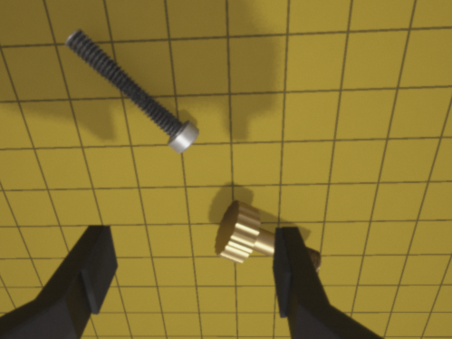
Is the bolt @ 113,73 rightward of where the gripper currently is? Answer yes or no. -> no
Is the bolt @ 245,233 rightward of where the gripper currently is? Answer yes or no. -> yes
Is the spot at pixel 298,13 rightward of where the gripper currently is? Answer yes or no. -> yes
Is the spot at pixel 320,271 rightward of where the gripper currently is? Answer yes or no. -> yes
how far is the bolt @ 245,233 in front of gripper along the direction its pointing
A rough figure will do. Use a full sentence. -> The forward distance from the fingertips along the gripper's axis to the bolt @ 245,233 is 3cm.
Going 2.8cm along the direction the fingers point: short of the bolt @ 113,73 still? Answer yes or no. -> yes
